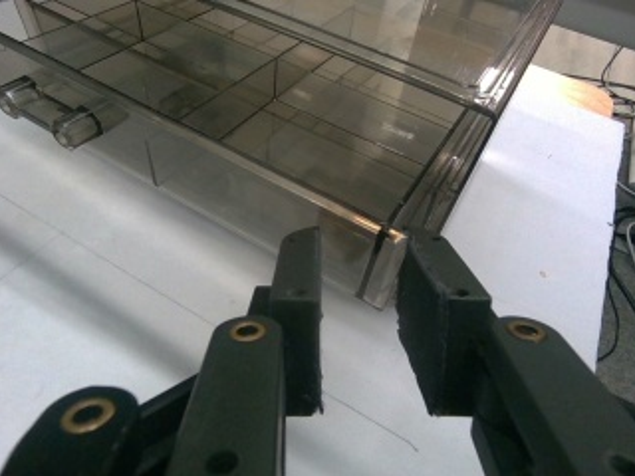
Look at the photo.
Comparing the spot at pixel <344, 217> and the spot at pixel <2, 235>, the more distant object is the spot at pixel <2, 235>.
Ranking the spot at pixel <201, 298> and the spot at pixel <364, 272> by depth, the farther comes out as the spot at pixel <201, 298>.
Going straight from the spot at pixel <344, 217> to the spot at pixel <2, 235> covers 19.2 centimeters.
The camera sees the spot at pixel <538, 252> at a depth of 23.5 centimeters.
